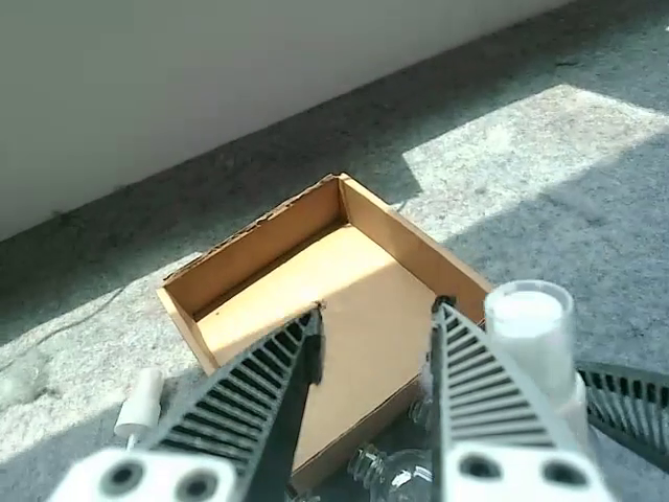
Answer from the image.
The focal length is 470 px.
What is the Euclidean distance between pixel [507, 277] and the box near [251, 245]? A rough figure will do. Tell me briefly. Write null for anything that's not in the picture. About 18 centimeters, straight-line.
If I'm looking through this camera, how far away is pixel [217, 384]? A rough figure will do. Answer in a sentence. The depth is 10 centimeters.
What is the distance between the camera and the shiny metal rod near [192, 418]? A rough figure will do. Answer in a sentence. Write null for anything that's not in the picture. null
